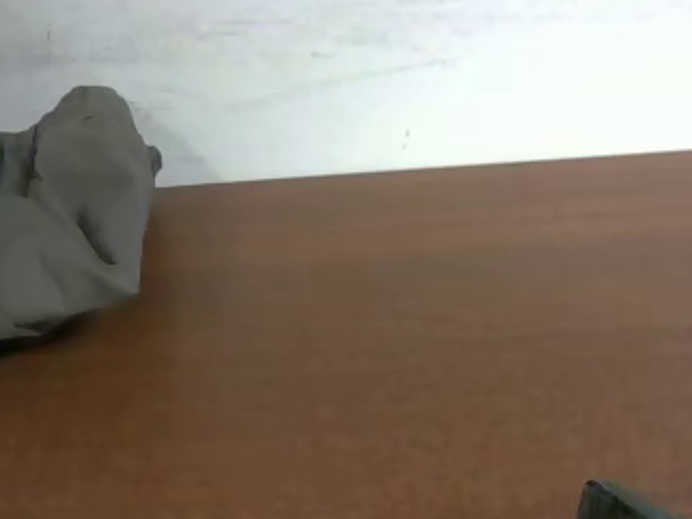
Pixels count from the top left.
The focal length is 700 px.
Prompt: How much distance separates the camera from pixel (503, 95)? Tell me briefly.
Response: Measured from the camera, pixel (503, 95) is 62.2 cm away.

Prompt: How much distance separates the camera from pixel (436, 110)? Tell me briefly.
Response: Measured from the camera, pixel (436, 110) is 62.0 cm away.

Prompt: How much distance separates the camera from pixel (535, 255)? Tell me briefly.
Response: Measured from the camera, pixel (535, 255) is 50.4 cm away.

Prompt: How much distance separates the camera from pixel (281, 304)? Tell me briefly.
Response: Measured from the camera, pixel (281, 304) is 44.9 cm away.

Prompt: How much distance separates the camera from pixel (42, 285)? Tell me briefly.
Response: Measured from the camera, pixel (42, 285) is 35.9 cm away.

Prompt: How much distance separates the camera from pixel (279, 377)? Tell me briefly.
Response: Measured from the camera, pixel (279, 377) is 38.4 cm away.

